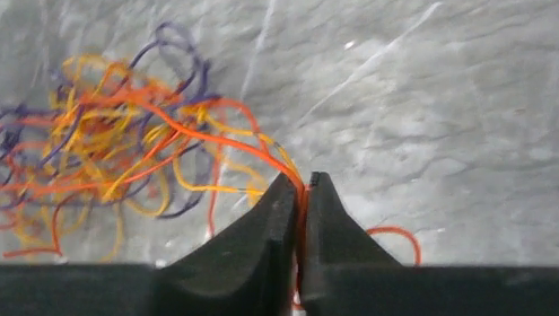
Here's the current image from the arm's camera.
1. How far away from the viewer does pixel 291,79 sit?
About 0.254m
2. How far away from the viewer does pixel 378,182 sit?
About 0.238m
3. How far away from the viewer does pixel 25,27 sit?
About 0.339m
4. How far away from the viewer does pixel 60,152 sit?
About 0.332m
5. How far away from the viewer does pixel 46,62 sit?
About 0.333m
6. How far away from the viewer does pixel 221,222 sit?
About 0.281m
